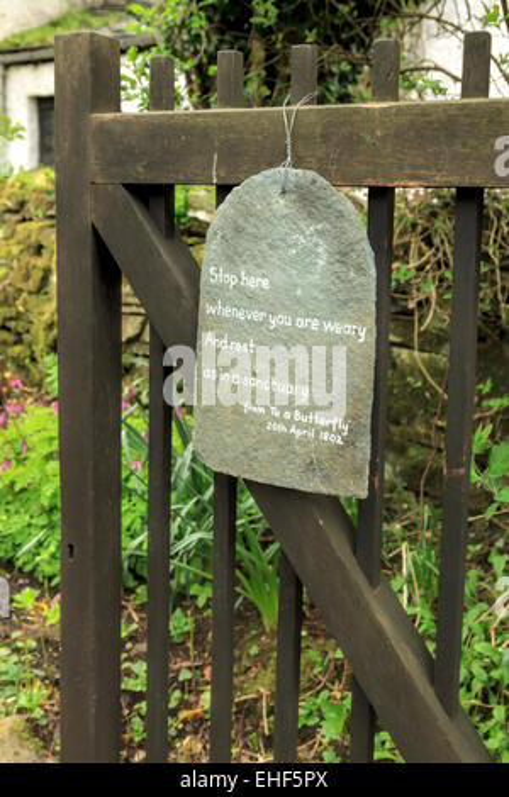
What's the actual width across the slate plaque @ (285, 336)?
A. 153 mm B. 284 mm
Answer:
A. 153 mm
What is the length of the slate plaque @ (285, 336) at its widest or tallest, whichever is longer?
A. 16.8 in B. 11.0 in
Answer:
B. 11.0 in
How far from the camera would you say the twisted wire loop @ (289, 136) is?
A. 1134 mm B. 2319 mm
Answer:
A. 1134 mm
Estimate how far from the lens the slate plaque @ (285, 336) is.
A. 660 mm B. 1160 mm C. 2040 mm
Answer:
B. 1160 mm
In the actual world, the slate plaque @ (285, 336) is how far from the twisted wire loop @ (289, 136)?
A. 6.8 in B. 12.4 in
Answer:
A. 6.8 in
